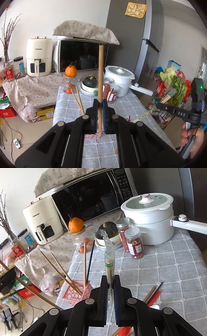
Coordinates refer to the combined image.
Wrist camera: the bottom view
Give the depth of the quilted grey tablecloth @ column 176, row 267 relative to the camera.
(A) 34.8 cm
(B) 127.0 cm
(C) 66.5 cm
A
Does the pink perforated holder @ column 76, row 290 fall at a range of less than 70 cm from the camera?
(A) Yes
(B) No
A
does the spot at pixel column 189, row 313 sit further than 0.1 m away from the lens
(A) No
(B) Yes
B
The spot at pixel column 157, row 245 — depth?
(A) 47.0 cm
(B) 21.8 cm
A
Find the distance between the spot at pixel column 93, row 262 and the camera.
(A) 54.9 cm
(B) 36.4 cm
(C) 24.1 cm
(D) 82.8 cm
A
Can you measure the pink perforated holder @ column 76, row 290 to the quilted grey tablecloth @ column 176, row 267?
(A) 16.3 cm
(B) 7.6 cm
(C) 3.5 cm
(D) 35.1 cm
D
